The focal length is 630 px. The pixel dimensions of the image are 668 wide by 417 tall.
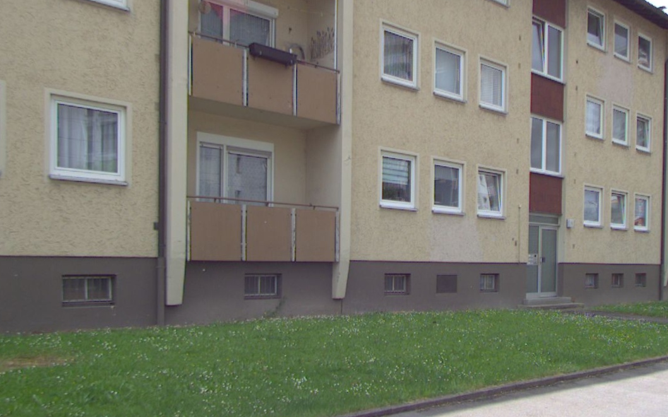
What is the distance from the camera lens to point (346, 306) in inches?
523

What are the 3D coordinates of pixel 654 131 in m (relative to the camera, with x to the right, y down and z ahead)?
(11.56, -2.64, 22.95)

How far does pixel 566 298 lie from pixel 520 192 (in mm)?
3633

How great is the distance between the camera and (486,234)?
16427mm

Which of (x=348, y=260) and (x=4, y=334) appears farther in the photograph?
(x=348, y=260)

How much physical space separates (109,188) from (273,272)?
354cm

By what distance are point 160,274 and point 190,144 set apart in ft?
9.37

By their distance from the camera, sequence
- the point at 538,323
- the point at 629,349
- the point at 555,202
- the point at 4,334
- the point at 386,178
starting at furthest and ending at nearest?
the point at 555,202 → the point at 386,178 → the point at 538,323 → the point at 629,349 → the point at 4,334

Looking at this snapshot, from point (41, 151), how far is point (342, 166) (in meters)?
5.78

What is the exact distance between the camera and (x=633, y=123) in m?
21.8

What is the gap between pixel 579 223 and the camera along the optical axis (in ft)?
63.6

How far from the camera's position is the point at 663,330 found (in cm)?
1220

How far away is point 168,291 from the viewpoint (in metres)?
10.6

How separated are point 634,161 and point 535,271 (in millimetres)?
6795

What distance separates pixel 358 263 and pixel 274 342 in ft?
18.3

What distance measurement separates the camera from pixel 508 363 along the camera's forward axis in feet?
25.5

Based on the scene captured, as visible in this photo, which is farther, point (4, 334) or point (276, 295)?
point (276, 295)

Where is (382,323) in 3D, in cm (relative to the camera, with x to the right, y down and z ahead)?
(83, 190, 1055)

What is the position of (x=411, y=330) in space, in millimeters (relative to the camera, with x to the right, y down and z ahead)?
(1230, 1852, 9745)

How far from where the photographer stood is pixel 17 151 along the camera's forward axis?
9.34 m

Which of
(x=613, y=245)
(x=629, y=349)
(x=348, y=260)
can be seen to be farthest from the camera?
(x=613, y=245)

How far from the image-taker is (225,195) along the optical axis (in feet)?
37.1

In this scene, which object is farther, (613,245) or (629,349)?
(613,245)
